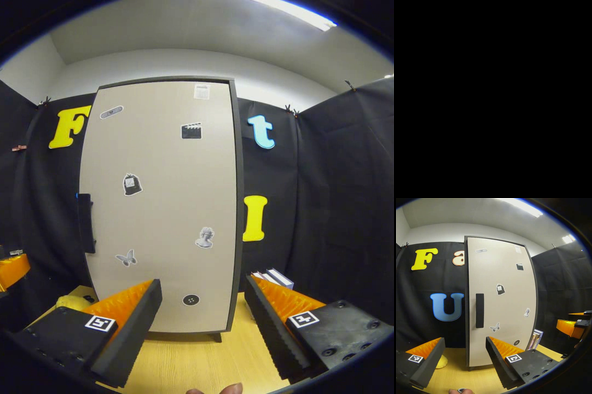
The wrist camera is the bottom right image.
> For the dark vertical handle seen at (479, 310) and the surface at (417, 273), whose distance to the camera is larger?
the surface at (417, 273)
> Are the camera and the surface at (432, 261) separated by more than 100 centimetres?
no
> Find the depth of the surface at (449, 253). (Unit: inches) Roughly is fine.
30 inches
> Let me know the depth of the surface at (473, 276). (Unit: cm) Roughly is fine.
34 centimetres
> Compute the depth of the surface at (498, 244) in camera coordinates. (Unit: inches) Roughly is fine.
16 inches
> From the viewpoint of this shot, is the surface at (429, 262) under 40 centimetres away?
no
